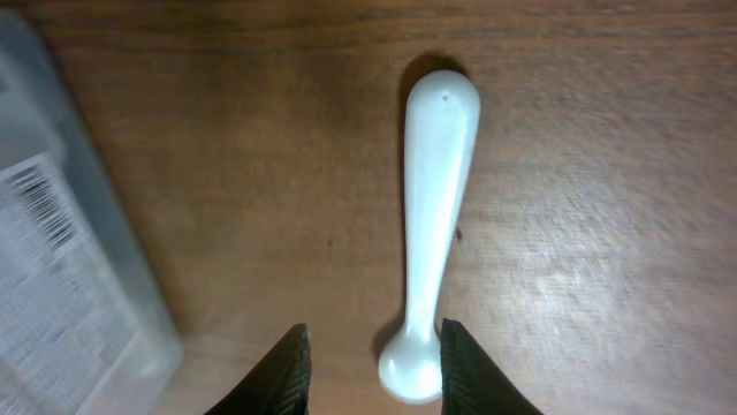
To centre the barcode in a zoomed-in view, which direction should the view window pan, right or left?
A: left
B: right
A: left
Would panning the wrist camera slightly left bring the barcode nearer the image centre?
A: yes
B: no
A: yes
